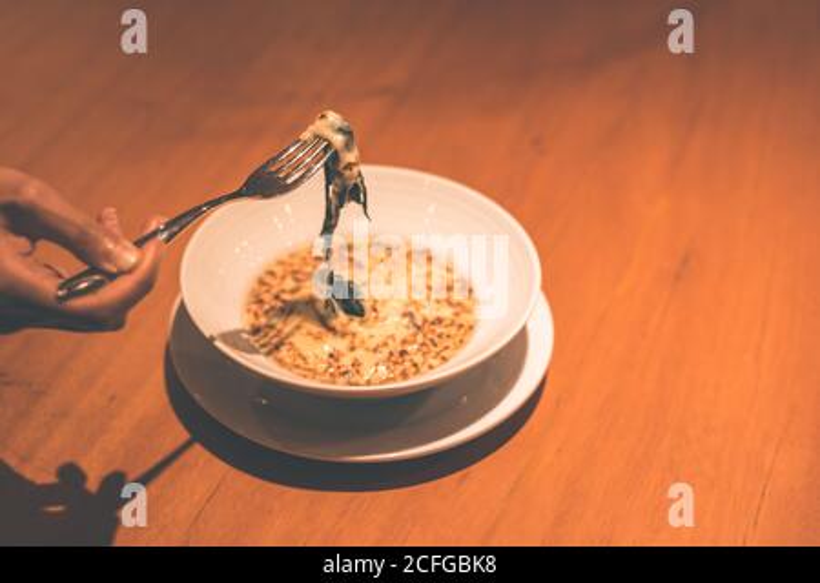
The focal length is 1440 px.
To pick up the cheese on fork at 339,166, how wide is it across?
0.021 m.
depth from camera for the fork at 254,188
0.850 m.
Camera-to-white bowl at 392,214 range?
0.989 m.
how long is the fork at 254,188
0.181 m.
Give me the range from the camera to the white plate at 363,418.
0.858 m.
